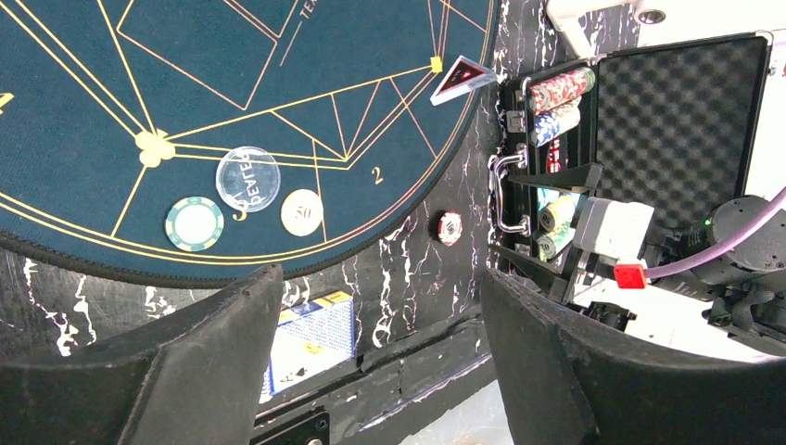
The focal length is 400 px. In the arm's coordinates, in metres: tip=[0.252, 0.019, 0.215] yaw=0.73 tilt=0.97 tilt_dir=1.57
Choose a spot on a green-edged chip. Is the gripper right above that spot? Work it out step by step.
Green-edged chip: at (195, 217)
Spot straight below the gripper: (194, 208)
Error right in the image ≈ 0.000 m
Error up in the image ≈ -0.006 m
Image right, in the arm's axes = (cos(yaw), sin(yaw)) = (cos(0.73), sin(0.73)) = (0.745, 0.667)
Image up, in the arm's axes = (-sin(yaw), cos(yaw)) = (-0.667, 0.745)
Move = error right × image right + error up × image up = 0.000 × (0.745, 0.667) + (-0.006) × (-0.667, 0.745) = (0.004, -0.004) m
New position = tip + move = (0.252, 0.019) + (0.004, -0.004) = (0.256, 0.015) m
Distance to move = √(0.004² + (-0.004)²) = 0.006 m
Lined up (within 0.02 m)? 0.006 < 0.02, so yes
